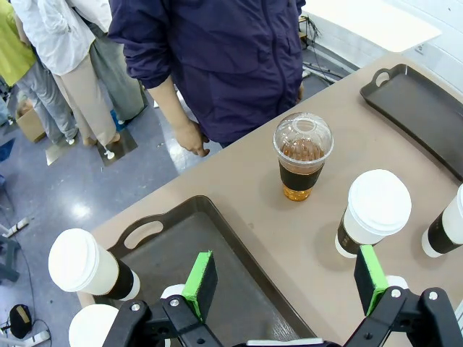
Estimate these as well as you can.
Q1. To centre the cup by extending the frame, which side should I extend, left or right?
A1. right

Q2. Suppose a fan blew on the cup from the side that faces the centre of the picture. Which way would it get pushed, right or left?
A2. right

